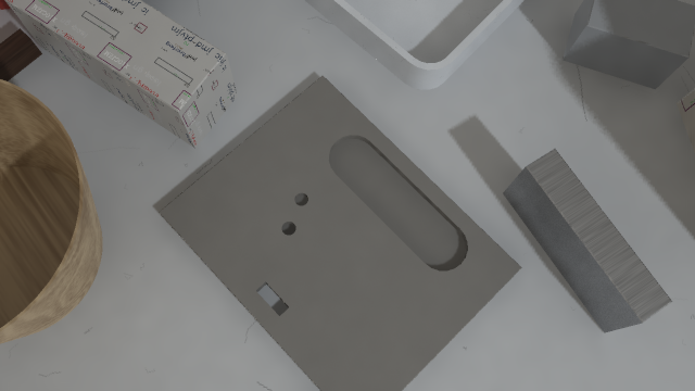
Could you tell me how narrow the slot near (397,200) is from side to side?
Approximately 1.3 inches
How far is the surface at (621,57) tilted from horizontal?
Approximately 90 degrees
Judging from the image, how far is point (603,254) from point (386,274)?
Approximately 4.9 inches
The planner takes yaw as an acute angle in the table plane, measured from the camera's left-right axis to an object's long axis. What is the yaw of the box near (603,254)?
Approximately 58 degrees
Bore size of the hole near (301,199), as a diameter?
Approximately 0.3 inches
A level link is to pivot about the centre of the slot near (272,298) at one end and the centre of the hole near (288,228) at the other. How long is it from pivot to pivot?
Approximately 1.8 inches
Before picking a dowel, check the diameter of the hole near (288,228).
Approximately 0.3 inches
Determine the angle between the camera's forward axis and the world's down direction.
Approximately 18 degrees
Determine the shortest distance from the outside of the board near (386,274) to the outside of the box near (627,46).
Approximately 5.3 inches
